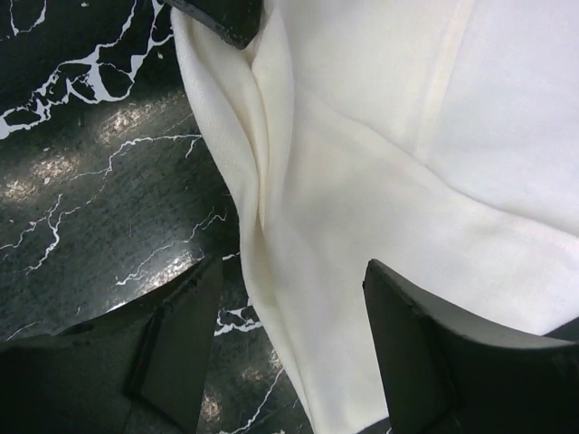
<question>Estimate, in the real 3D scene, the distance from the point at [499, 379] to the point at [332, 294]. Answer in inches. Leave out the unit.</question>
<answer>5.6</answer>
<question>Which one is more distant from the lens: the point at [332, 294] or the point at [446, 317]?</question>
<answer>point at [332, 294]</answer>
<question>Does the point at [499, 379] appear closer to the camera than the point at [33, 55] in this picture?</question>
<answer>yes</answer>
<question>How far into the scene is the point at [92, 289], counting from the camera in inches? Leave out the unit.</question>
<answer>7.3</answer>
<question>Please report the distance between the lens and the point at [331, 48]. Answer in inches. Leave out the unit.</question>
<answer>7.2</answer>
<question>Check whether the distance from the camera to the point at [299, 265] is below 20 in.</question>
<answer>yes</answer>
